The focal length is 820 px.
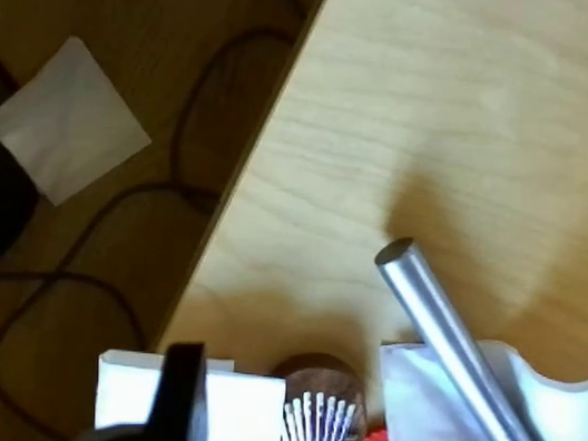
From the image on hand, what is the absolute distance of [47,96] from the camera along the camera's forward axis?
3.542ft

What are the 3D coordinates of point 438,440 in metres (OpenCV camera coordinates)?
(0.073, 0.112, 0.411)

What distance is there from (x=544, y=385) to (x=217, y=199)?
2.622 ft

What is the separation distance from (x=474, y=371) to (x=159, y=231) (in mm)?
805

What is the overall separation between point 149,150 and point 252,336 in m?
0.76

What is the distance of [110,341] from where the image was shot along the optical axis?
1.18m

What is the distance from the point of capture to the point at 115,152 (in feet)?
3.66

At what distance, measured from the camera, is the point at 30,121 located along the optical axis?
107.3 centimetres

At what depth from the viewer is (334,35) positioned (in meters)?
0.37

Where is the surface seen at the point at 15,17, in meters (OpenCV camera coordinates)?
(-0.362, -0.263, 1.071)

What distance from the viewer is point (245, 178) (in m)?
0.38

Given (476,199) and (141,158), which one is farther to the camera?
(141,158)

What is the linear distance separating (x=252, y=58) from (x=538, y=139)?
0.75m

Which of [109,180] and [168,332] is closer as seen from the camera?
[168,332]

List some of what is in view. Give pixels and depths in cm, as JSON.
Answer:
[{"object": "table", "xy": [539, 64], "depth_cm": 38.4}]

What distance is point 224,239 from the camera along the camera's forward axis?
1.271 feet

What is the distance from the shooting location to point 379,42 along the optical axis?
1.229 ft

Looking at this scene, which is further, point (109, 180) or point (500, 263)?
point (109, 180)
